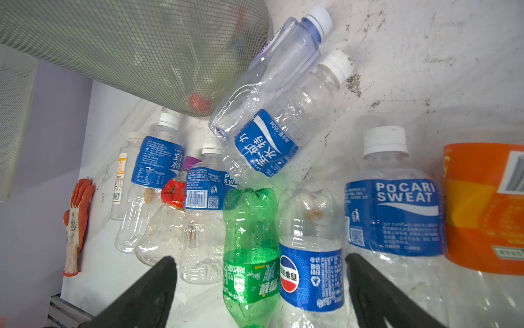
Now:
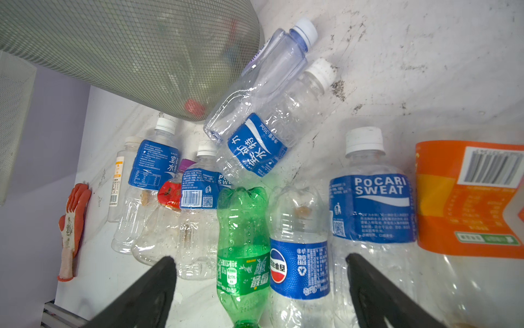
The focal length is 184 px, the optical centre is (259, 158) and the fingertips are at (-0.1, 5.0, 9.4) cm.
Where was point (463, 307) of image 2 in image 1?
[496, 324]
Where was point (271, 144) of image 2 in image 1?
[282, 143]
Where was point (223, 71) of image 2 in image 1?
[230, 63]
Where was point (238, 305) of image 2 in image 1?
[246, 313]
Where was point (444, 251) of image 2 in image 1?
[479, 267]
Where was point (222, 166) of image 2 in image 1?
[228, 166]
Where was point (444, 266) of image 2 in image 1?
[479, 284]
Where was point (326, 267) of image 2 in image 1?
[341, 277]
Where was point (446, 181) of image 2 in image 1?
[483, 189]
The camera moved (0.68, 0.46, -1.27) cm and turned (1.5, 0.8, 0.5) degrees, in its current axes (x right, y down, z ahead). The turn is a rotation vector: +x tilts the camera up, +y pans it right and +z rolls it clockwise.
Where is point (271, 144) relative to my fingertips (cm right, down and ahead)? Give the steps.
In image 1: (282, 143)
Lens distortion: small
Corrected for the turn = (282, 143) rotated by (-1.5, -0.8, -0.5) degrees = (279, 148)
Disparity in x = 279 - 271 = 8 px, too small to triangulate
Depth: about 19.7 cm
Right of the camera = (x - centre x) * depth / focal length = (271 - 259) * 19.7 / 184 = 1.3 cm
Down from the camera = (y - centre y) * depth / focal length = (144 - 158) * 19.7 / 184 = -1.5 cm
From the fingertips = (right, down, depth) - fingertips = (1.3, -1.5, 19.7) - (-0.1, 5.0, 9.4) = (1.4, -6.5, 10.3) cm
Would the fingertips close on that exact spot? no
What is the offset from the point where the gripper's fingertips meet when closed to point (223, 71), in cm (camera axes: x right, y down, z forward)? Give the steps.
In image 1: (230, 63)
Lens distortion: small
Corrected for the turn = (230, 63) rotated by (-1.5, -0.8, -0.5) degrees = (227, 69)
Disparity in x = 227 - 223 = 4 px, too small to triangulate
Depth: about 24.7 cm
Right of the camera: about -4.8 cm
Down from the camera: about -11.0 cm
From the fingertips = (right, down, depth) - fingertips = (-4.8, -11.0, 24.7) - (-0.1, 5.0, 9.4) = (-4.7, -16.0, 15.3) cm
Would the fingertips close on that exact spot? no
